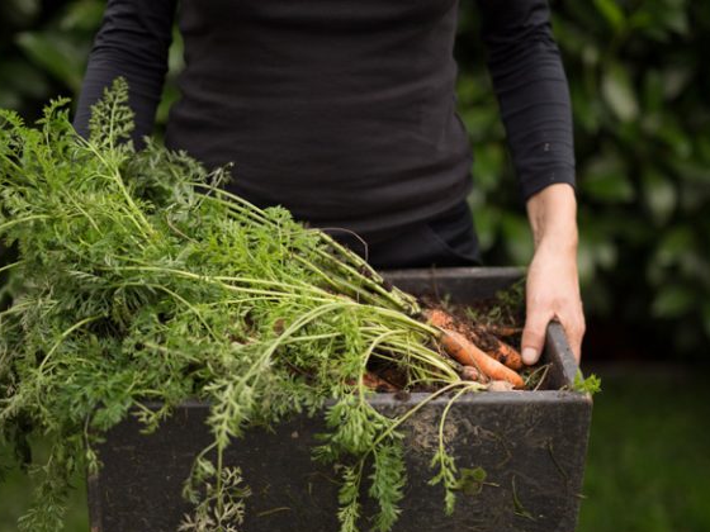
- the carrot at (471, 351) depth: 1.30 metres
